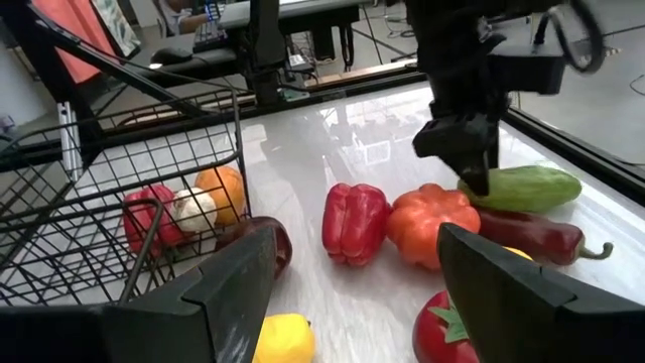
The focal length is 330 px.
Query: An arrow drawn on the photo from the cucumber to the red pepper at (357, 207) points which way horizontally, right or left?
Result: left
Query: Sweeping your eyes across the image from left to right, which do you reach first, the red pepper at (357, 207) or the cucumber?
Result: the red pepper
